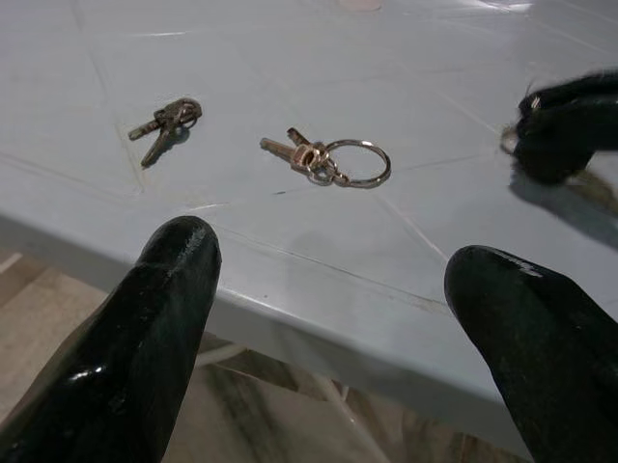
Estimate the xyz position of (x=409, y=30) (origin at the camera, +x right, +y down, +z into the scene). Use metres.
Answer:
(0.094, -0.195, 0.381)

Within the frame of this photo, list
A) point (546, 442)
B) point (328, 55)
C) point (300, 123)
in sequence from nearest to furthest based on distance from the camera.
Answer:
point (546, 442) < point (300, 123) < point (328, 55)

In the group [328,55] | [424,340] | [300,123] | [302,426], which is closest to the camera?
[424,340]

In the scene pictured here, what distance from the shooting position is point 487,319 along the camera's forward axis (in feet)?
0.29

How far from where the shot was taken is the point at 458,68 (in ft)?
1.08

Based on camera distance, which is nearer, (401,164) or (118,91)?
(401,164)

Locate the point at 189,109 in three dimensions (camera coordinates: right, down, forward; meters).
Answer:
(-0.078, -0.077, 0.248)

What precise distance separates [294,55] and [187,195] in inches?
7.09

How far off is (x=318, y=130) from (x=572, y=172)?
0.487 ft

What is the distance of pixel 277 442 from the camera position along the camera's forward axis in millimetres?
832

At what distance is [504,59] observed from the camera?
13.74 inches

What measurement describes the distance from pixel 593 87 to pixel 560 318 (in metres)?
0.19

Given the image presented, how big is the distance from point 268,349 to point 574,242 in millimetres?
160

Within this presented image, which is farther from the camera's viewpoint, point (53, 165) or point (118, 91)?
point (118, 91)

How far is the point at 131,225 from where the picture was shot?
7.61 inches

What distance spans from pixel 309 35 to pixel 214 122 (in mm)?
161

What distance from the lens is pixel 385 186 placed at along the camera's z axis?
0.721ft

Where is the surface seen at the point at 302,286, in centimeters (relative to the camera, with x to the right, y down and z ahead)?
(-0.4, 2.5, 17.4)

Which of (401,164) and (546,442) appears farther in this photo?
(401,164)

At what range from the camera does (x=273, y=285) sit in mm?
174

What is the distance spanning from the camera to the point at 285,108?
268 millimetres

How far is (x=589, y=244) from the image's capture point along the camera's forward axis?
19.7 cm

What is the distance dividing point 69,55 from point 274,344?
0.29 metres
